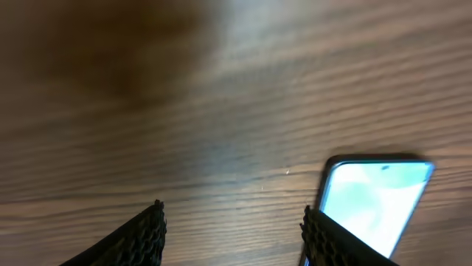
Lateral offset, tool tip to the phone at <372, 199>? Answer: Right by 3.8 in
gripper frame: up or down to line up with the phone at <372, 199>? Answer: Down
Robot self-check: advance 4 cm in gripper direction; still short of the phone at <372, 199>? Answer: Yes
